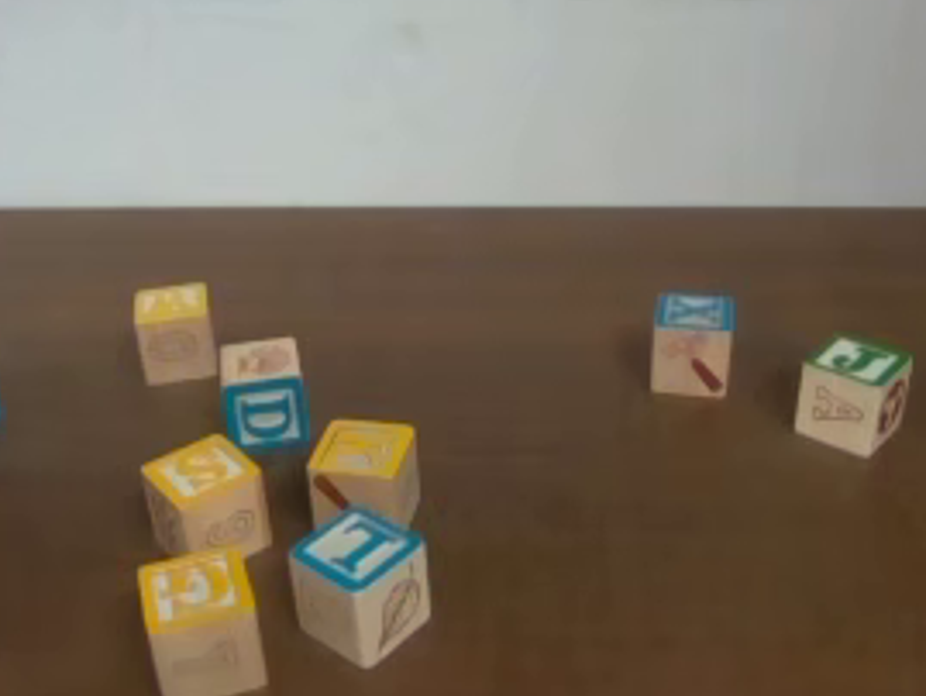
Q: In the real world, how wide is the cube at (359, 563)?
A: 1.8 inches
